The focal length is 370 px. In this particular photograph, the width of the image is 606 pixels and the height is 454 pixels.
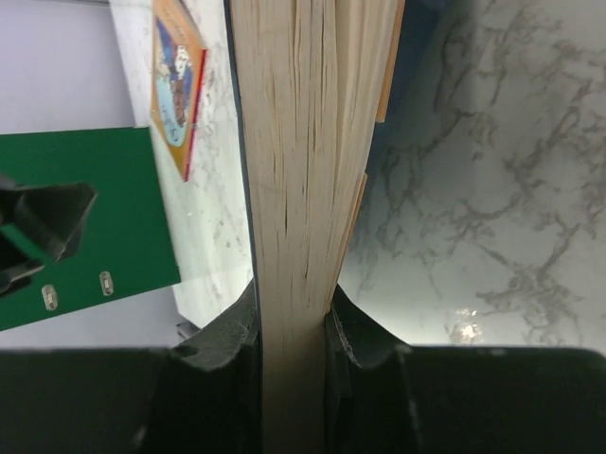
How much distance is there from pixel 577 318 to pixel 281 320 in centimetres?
9.8

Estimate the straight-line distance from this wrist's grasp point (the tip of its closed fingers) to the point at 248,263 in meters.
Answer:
0.219

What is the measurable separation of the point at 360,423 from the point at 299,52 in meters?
0.073

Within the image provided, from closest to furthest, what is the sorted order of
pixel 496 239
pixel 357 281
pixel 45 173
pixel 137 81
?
pixel 496 239 < pixel 357 281 < pixel 45 173 < pixel 137 81

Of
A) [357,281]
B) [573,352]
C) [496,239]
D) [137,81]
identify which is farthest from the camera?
[137,81]

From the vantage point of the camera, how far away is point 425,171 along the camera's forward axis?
0.159m

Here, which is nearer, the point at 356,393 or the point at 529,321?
the point at 356,393

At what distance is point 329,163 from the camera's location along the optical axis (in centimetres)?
8.8

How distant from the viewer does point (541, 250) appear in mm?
124

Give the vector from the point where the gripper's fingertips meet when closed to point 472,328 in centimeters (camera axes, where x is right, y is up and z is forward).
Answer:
(7.4, -2.2, 0.6)

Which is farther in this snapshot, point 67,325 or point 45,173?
point 67,325

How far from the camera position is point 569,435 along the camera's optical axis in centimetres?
2.9

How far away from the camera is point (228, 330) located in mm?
88

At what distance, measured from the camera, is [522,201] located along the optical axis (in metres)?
0.126

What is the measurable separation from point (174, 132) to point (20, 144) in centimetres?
26.4

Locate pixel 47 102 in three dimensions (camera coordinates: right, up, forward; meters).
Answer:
(-0.501, 0.248, 0.723)

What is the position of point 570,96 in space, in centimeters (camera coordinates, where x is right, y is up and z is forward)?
(7.9, 3.9, 10.8)

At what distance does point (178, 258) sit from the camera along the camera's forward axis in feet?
2.146

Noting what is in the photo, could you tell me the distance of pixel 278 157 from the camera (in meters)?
0.085

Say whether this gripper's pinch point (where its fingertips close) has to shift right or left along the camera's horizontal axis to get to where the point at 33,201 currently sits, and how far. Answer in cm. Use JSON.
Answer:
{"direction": "left", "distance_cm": 20.1}

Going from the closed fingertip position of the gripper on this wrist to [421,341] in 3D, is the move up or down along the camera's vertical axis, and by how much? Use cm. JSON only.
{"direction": "down", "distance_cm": 3.5}

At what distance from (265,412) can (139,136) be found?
2.049ft

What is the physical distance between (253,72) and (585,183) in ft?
0.334

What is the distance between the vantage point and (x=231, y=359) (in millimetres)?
66

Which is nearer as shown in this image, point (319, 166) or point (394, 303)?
point (319, 166)

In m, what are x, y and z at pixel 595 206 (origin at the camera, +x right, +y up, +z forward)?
(0.087, 0.006, 0.108)

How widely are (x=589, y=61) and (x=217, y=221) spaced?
1.201 ft
